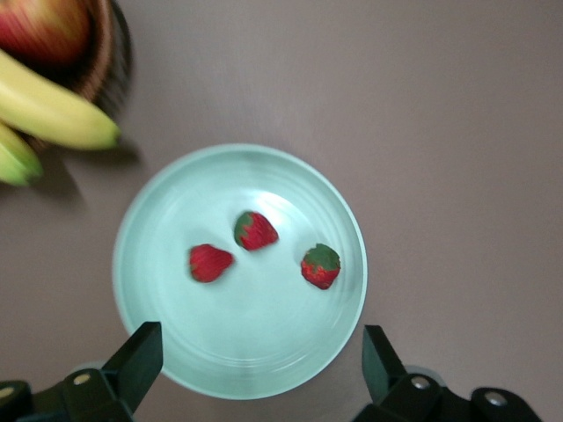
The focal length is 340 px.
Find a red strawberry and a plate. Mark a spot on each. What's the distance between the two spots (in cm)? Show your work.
Red strawberry: at (209, 261), depth ~ 26.6 cm
Plate: at (249, 334), depth ~ 28.3 cm
Offset in the image plane ~ 7.0 cm
Depth offset = 28.3 - 26.6 = 1.7 cm
Total distance = sqrt(offset in the image plane**2 + depth offset**2) = sqrt(7.0**2 + 1.7**2) = 7.2 cm
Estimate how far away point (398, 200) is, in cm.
29.3
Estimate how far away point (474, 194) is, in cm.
29.2
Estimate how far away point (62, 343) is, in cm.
29.5
